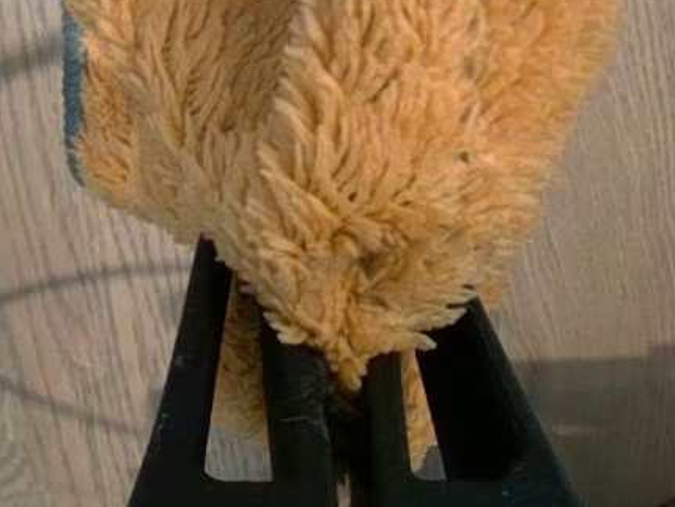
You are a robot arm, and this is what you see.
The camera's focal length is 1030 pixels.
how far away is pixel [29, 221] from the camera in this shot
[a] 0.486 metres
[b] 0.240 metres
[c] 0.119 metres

a

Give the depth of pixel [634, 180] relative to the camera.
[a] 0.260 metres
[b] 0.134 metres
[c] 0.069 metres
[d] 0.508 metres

d

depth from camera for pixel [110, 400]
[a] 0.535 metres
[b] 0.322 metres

a

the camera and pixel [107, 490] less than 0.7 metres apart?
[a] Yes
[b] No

a

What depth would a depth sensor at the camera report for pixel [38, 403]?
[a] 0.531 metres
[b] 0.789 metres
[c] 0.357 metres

a

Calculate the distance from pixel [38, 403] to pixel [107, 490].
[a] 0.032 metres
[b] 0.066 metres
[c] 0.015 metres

b

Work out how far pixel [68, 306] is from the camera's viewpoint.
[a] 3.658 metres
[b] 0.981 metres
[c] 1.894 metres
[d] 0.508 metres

d

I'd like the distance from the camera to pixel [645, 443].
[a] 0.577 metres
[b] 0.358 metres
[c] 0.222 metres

a

